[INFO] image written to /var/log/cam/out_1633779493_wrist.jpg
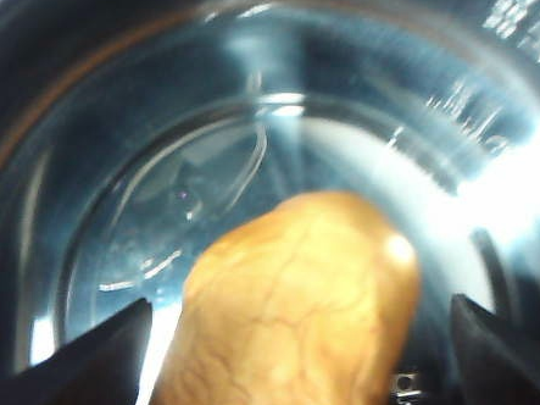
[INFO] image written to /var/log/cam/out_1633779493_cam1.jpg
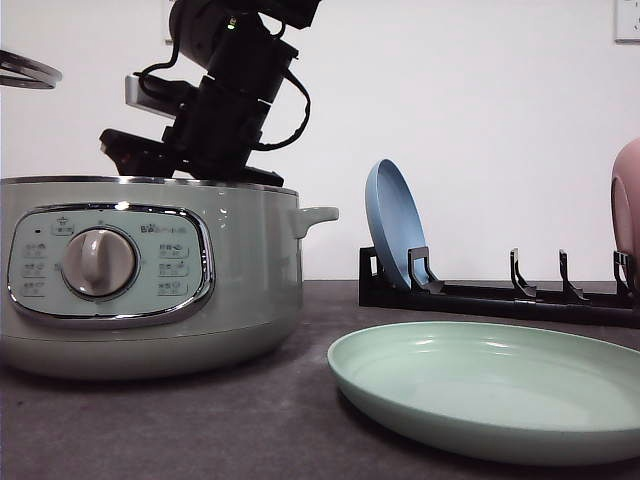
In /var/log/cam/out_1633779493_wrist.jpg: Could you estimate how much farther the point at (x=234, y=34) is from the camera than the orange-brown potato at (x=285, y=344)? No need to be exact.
6cm

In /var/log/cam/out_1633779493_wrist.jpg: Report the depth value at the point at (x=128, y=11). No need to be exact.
15cm

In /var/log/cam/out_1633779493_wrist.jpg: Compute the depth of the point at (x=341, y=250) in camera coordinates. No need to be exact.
10cm

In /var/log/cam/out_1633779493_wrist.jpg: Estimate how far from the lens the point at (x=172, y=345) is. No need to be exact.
11cm

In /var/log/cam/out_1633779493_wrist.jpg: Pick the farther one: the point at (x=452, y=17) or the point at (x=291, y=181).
the point at (x=291, y=181)

